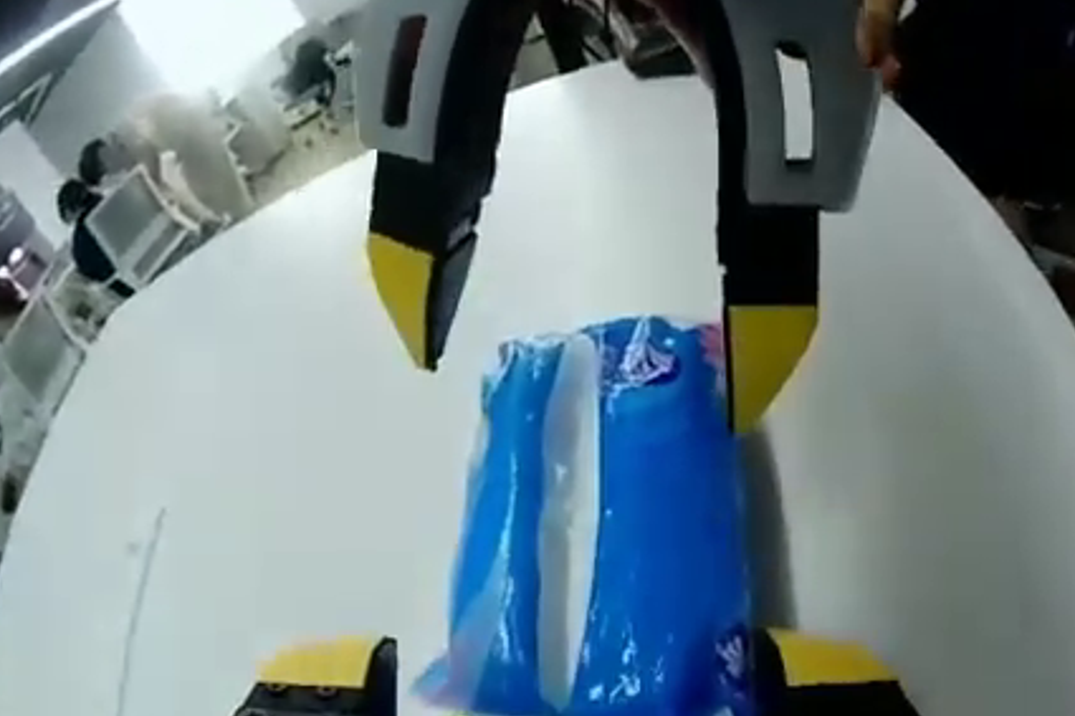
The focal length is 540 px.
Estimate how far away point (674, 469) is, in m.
0.140
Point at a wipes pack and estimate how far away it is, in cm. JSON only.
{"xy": [598, 595], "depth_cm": 12.6}
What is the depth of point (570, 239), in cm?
30.2
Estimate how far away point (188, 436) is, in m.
0.351
